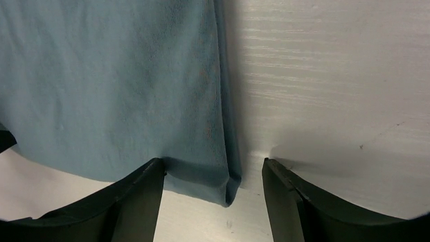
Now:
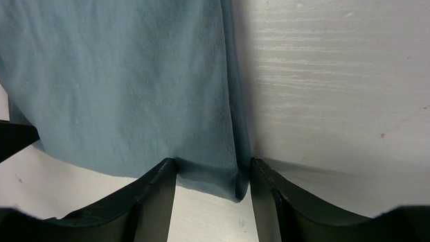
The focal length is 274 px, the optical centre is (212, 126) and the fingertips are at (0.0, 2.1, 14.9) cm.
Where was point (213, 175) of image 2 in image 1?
[204, 181]
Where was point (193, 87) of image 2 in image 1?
[187, 100]
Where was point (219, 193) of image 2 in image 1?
[208, 197]
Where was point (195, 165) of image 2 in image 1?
[186, 171]
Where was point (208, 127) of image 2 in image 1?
[201, 138]
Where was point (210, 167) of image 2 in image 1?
[201, 173]
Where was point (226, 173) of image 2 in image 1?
[217, 179]
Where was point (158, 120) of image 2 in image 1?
[150, 129]
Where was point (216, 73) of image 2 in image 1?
[210, 88]
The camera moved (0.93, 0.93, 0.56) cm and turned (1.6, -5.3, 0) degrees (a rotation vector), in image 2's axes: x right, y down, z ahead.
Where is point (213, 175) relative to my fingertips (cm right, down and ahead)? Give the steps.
Same point in image 1: (204, 181)
Lens distortion: small
Without the rotation = (204, 181) rotated by (-1.6, 5.3, 0) degrees = (229, 189)
Shift in x = 229 - 213 = 16 px
Pixels from centre = 229 - 212 = 17 px
Depth = (focal length * move right - pixels from centre * move ahead) / shift = (274 * 0.93 - 17 * 0.56) / 16 = (254.82 - 9.52) / 16 = 245.3 / 16 = 15.3 cm
Right of the camera = (x - centre x) * depth / focal length = (213 - 212) * 15.3 / 274 = 0.1 cm
Down from the camera = (y - centre y) * depth / focal length = (175 - 126) * 15.3 / 274 = 2.7 cm
From the fingertips = (right, down, depth) - fingertips = (0.1, 2.7, 15.3) - (0.0, 2.1, 14.9) = (0.1, 0.6, 0.4) cm
If I closed now, would that point be between the fingertips? yes
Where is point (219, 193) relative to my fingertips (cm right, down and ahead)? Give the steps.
Same point in image 1: (208, 197)
Lens distortion: small, but the point shifts too little to triangulate reliably
Estimated depth ≈ 16.0 cm
Right of the camera = (x - centre x) * depth / focal length = (219 - 212) * 16.0 / 274 = 0.4 cm
Down from the camera = (y - centre y) * depth / focal length = (193 - 126) * 16.0 / 274 = 3.9 cm
From the fingertips = (right, down, depth) - fingertips = (0.4, 3.9, 16.0) - (0.0, 2.1, 14.9) = (0.4, 1.8, 1.1) cm
If I closed now, would that point be between the fingertips? no
